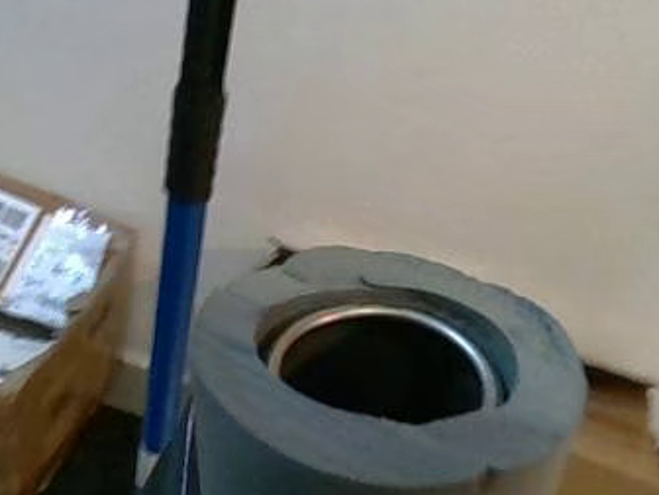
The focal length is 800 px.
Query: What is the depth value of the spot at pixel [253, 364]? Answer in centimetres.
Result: Depth: 6.2 centimetres.
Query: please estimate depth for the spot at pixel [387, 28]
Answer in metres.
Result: It's about 0.717 metres away.
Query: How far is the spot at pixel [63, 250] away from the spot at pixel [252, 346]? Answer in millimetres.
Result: approx 890 millimetres
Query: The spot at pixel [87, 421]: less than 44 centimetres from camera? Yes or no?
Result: no
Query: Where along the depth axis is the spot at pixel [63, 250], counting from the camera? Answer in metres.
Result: 0.901 metres.
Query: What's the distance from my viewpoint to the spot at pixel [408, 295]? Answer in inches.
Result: Looks like 2.8 inches.
